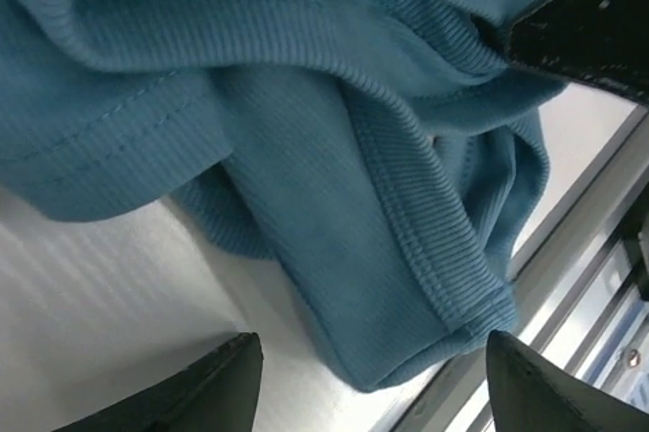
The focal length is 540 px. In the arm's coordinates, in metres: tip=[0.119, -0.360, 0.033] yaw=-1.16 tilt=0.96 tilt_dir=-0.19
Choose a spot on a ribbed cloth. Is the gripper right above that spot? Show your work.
Ribbed cloth: pixel (266, 83)
Where the gripper would land: (370, 347)
Offset right in the image ≈ -0.034 m
Offset up in the image ≈ 0.064 m
Image right, in the arm's axes = (cos(yaw), sin(yaw)) = (cos(-1.16), sin(-1.16)) = (0.399, -0.917)
Image up, in the arm's axes = (-sin(yaw), cos(yaw)) = (0.917, 0.399)
Move = offset right * image right + offset up * image up = -0.034 * (0.399, -0.917) + 0.064 * (0.917, 0.399) = (0.045, 0.057) m
Goal = tip + move = (0.119, -0.360) + (0.045, 0.057) = (0.164, -0.303) m
Distance to move = sqrt(0.045^2 + 0.057^2) = 0.073 m
Lined up (within 0.02 m)? 0.073 >= 0.02, so no
